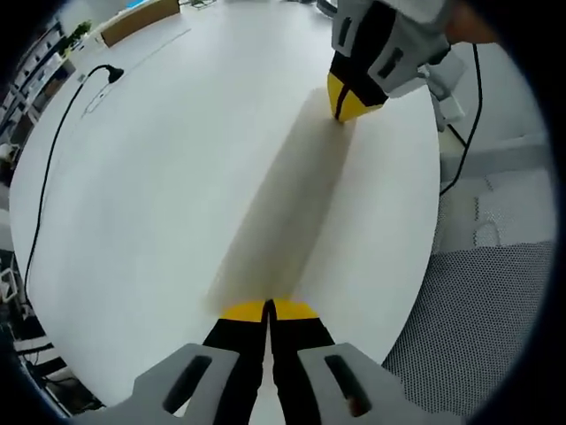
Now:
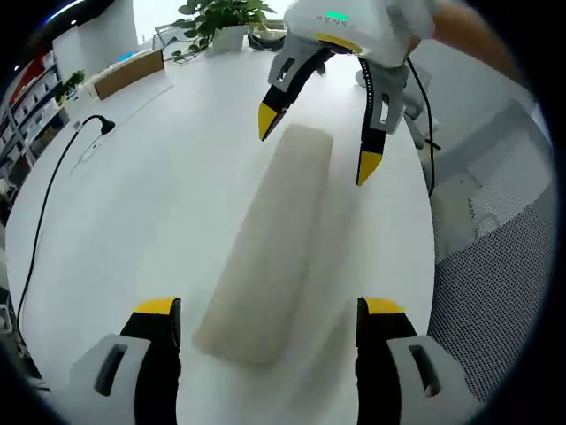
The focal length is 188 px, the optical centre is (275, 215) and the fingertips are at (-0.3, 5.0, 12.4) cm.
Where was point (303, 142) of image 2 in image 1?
[326, 111]
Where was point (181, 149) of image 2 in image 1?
[196, 99]
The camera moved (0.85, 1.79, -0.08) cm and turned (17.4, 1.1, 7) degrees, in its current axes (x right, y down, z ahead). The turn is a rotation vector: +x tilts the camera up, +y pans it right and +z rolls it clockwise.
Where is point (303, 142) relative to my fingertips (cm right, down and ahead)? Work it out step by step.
In image 1: (326, 111)
Lens distortion: too large to triangulate
Depth by eye ≈ 21.5 cm
Right of the camera ≈ 3.4 cm
Down from the camera ≈ -8.8 cm
Offset = (right, down, depth) - fingertips = (3.4, -8.8, 21.5) - (-0.3, 5.0, 12.4) = (3.7, -13.8, 9.1) cm
Would closing now pinch that exact spot? no
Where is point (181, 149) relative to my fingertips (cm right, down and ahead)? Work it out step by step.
In image 1: (196, 99)
Lens distortion: too large to triangulate
Depth by eye ≈ 21.3 cm
Right of the camera ≈ -12.3 cm
Down from the camera ≈ -8.6 cm
Offset = (right, down, depth) - fingertips = (-12.3, -8.6, 21.3) - (-0.3, 5.0, 12.4) = (-12.0, -13.6, 8.9) cm
Would closing now pinch that exact spot? no
